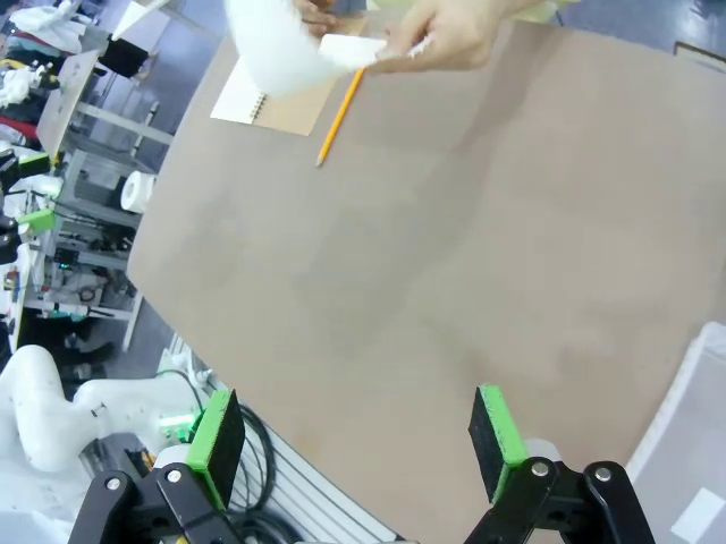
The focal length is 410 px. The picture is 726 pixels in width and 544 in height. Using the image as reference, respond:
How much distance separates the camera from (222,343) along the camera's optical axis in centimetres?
58.0

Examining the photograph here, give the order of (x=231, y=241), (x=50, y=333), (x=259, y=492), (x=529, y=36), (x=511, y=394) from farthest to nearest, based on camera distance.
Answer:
(x=50, y=333), (x=259, y=492), (x=231, y=241), (x=529, y=36), (x=511, y=394)

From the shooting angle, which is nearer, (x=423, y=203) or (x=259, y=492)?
(x=423, y=203)

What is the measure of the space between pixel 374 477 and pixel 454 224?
28.7 centimetres

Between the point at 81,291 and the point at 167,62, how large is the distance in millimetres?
2022

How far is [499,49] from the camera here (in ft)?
1.347

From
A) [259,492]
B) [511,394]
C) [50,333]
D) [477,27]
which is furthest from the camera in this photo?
[50,333]

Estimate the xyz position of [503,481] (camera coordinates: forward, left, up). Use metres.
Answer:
(0.098, -0.037, -0.053)

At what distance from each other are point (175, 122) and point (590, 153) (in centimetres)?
288.5

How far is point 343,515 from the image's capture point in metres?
0.594

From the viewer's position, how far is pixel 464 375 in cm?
38.9

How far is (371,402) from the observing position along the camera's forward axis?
1.438ft

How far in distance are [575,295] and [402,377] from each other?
7.63 inches

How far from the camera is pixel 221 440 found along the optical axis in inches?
4.52

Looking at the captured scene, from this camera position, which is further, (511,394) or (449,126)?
(449,126)

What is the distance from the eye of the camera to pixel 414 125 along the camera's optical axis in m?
0.458

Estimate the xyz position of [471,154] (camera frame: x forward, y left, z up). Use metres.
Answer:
(0.416, -0.114, 0.137)

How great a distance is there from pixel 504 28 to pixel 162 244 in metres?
0.669

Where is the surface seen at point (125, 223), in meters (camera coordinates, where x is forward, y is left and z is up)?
(2.075, 1.362, 0.338)

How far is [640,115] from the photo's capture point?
320 millimetres

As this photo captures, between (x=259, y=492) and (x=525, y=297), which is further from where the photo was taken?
(x=259, y=492)

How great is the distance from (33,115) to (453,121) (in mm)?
3843

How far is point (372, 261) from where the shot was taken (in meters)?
0.464
